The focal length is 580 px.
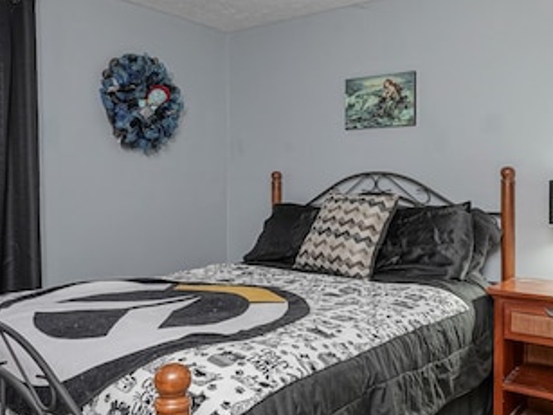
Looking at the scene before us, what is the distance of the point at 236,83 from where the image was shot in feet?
14.6

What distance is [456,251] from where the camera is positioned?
296 centimetres

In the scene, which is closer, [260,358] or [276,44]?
[260,358]

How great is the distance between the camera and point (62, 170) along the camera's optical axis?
347 cm

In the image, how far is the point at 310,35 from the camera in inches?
157

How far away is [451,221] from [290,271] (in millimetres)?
915

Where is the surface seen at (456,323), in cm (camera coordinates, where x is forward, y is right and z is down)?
(250, 79, 50)

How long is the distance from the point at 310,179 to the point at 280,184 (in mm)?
234

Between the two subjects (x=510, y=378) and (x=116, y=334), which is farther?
(x=510, y=378)

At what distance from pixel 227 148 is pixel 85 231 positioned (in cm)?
134

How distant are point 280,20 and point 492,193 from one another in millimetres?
1977

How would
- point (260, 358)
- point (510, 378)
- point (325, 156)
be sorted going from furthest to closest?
point (325, 156) > point (510, 378) > point (260, 358)

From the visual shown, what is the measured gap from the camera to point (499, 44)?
3159mm

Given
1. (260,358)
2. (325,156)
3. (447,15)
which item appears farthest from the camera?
(325,156)

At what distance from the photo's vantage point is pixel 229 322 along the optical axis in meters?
2.00

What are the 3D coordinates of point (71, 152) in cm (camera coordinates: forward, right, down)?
(351, -122, -33)

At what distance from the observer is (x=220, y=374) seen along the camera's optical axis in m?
1.52

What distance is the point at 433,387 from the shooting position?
2.26m

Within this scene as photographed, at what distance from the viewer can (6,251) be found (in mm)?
3089

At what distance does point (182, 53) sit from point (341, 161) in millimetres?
1379

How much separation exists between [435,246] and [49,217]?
218cm

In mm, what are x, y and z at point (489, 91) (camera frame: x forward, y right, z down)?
(3212, 1214, -664)
